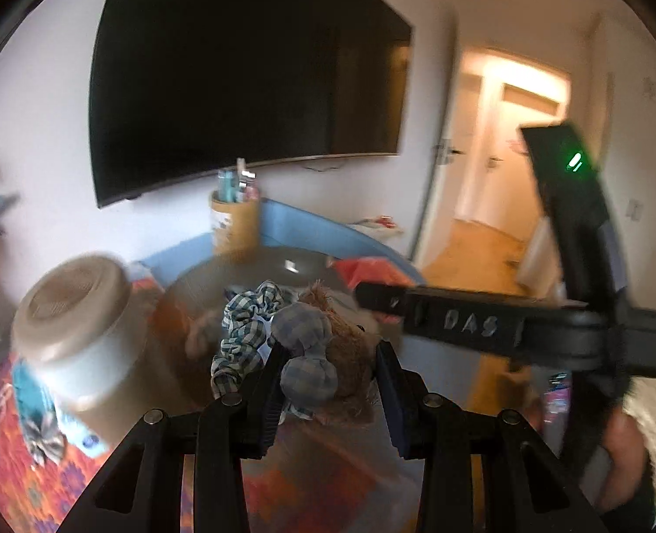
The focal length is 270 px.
depth reading for the round woven basket at column 246, row 272	36.5 cm
the brown plush bear at column 349, row 351 distance to camera	10.4 cm
point column 372, row 493 vs point column 205, row 432 farther	Point column 372, row 493
depth reading for point column 141, row 229	43.3 cm
greater camera distance (point column 484, row 223, point column 313, row 467)	Point column 484, row 223
point column 230, row 74 z-depth	34.5 cm
